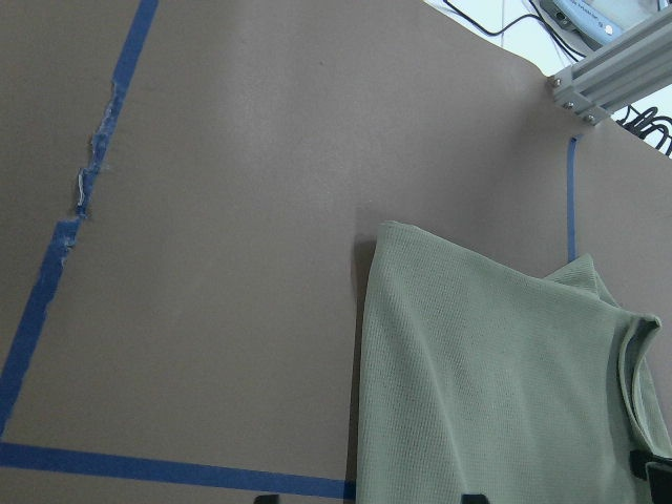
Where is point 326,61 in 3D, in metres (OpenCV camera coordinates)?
(-0.008, -0.145, 0.365)

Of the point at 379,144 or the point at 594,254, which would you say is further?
the point at 594,254

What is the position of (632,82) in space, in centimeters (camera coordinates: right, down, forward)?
(27.4, -16.0, 45.0)

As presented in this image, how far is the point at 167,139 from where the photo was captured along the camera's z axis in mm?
291

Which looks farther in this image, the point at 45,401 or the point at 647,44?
the point at 647,44

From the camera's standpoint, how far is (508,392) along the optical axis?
1.223ft

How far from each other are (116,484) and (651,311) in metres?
0.50

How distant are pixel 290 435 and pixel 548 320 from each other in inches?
9.83

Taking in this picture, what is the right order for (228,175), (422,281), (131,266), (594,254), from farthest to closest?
1. (594,254)
2. (422,281)
3. (228,175)
4. (131,266)

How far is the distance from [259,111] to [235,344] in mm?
154

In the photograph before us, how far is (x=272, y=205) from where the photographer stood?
31.4 centimetres

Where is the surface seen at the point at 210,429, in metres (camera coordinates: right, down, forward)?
(-0.068, 0.094, 0.263)

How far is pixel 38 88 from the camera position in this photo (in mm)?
262

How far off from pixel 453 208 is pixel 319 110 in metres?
0.13

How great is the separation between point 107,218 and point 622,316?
452 millimetres

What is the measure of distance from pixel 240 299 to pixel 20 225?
119 mm

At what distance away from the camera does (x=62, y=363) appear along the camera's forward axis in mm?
238

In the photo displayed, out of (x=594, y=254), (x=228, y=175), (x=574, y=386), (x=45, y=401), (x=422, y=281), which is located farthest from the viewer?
(x=594, y=254)

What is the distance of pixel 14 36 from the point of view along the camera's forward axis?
26.3 centimetres

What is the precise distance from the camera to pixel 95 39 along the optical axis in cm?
28.4

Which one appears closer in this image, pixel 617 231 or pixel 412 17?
pixel 412 17

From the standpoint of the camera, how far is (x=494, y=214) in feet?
1.36

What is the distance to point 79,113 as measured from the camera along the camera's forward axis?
0.885ft
